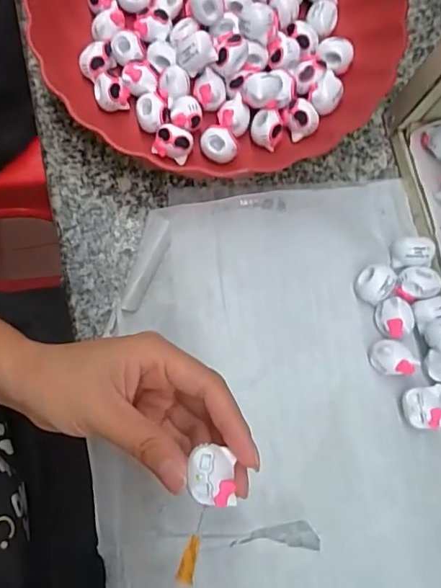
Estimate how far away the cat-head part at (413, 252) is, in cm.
30.7
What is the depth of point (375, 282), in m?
0.29
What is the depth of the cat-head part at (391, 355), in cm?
29.4
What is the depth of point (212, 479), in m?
0.20
